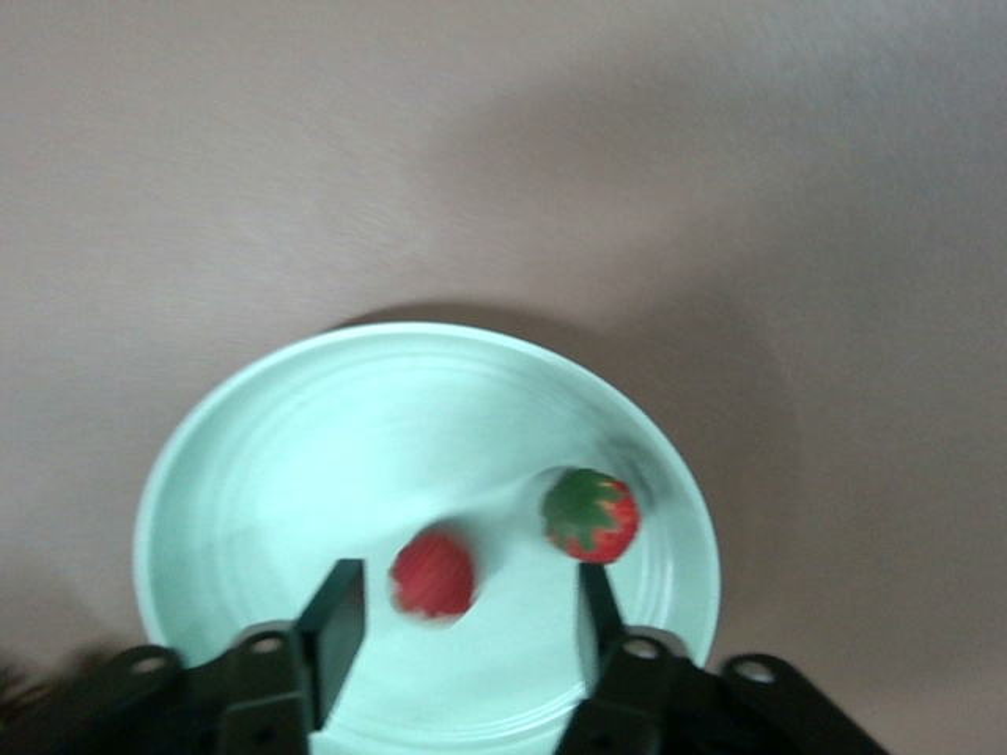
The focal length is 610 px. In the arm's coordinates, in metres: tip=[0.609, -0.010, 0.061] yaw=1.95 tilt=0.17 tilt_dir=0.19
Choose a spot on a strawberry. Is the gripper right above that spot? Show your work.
Strawberry: at (589, 510)
Going straight down, the gripper lands at: (484, 517)
Offset right in the picture ≈ 0.035 m
Offset up in the picture ≈ 0.013 m
Picture right, in the arm's axes = (cos(yaw), sin(yaw)) = (cos(1.95), sin(1.95)) = (-0.370, 0.929)
Picture up, in the arm's axes = (-sin(yaw), cos(yaw)) = (-0.929, -0.370)
Move = offset right · picture right + offset up · picture up = 0.035 · (-0.370, 0.929) + 0.013 · (-0.929, -0.370) = (-0.025, 0.028) m
Goal = tip + move = (0.609, -0.010) + (-0.025, 0.028) = (0.584, 0.018) m
Length of the move = √((-0.025)² + 0.028²) = 0.038 m
Lined up (within 0.02 m)? 0.038 ≥ 0.02, so no
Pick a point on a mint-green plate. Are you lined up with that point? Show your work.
Mint-green plate: at (368, 433)
Going straight down, the gripper lands at: (484, 517)
Offset right in the picture ≈ -0.038 m
Offset up in the picture ≈ 0.034 m
Picture right, in the arm's axes = (cos(yaw), sin(yaw)) = (cos(1.95), sin(1.95)) = (-0.370, 0.929)
Picture up, in the arm's axes = (-sin(yaw), cos(yaw)) = (-0.929, -0.370)
Move = offset right · picture right + offset up · picture up = -0.038 · (-0.370, 0.929) + 0.034 · (-0.929, -0.370) = (-0.018, -0.048) m
Goal = tip + move = (0.609, -0.010) + (-0.018, -0.048) = (0.591, -0.058) m
Length of the move = √((-0.018)² + (-0.048)²) = 0.051 m
Lined up (within 0.02 m)? 0.051 ≥ 0.02, so no
